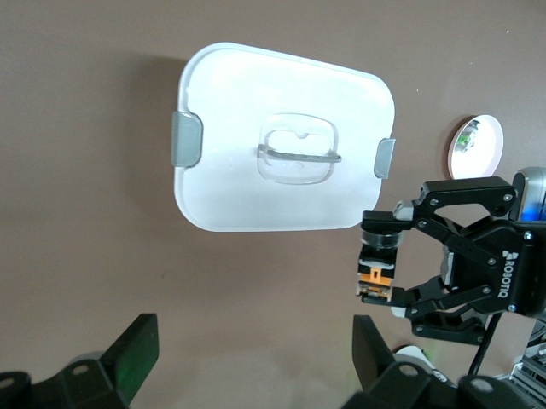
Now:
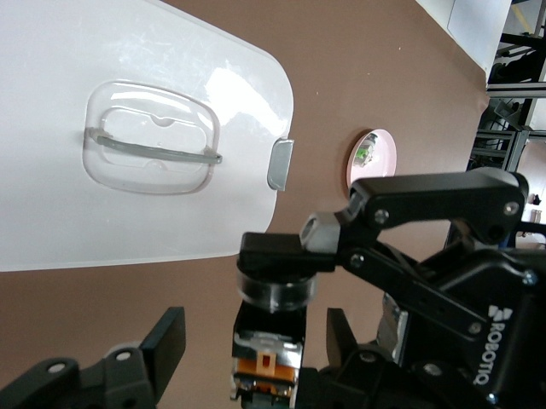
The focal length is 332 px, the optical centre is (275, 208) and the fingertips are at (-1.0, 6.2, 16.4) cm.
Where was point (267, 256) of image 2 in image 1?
[375, 221]
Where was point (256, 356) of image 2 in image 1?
[370, 271]
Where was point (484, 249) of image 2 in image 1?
[498, 219]
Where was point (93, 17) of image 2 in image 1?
[263, 77]
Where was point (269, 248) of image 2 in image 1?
[376, 218]
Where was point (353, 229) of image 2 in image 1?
[420, 208]
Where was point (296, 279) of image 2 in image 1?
[391, 232]
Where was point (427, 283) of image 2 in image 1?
[463, 237]
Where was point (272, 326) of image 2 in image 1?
[378, 256]
